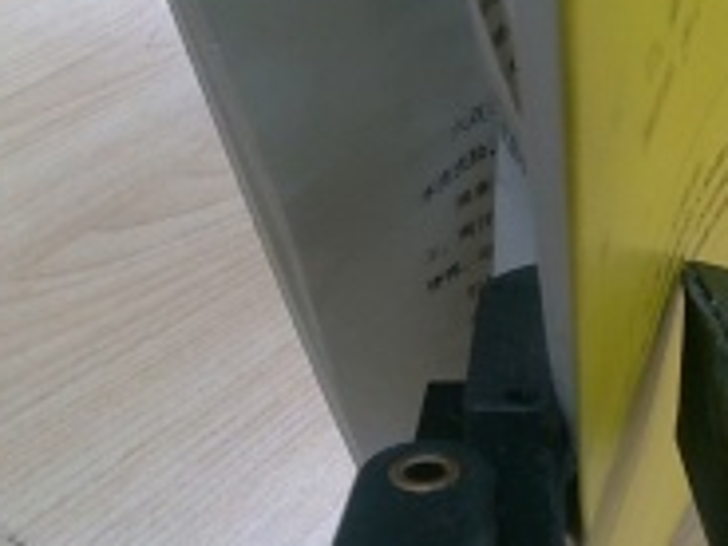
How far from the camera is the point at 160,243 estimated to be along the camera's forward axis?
9.99 inches

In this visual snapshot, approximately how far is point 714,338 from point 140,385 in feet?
0.573

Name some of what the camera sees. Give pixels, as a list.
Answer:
- white pages (322,112)

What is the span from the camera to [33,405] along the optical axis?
22.6cm

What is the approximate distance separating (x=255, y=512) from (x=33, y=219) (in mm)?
107

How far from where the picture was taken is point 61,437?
22.1cm

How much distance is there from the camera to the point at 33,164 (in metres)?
0.268

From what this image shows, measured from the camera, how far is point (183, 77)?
0.952 feet

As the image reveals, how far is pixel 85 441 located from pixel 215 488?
34mm

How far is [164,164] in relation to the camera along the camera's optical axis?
270 mm

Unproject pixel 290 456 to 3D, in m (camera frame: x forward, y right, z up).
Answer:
(0.218, -0.017, -0.045)

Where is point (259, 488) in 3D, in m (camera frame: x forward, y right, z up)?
(0.213, -0.024, -0.052)

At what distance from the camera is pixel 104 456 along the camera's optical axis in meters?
0.218

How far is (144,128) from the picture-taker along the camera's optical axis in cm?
27.7

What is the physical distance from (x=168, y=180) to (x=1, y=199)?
4.4 cm
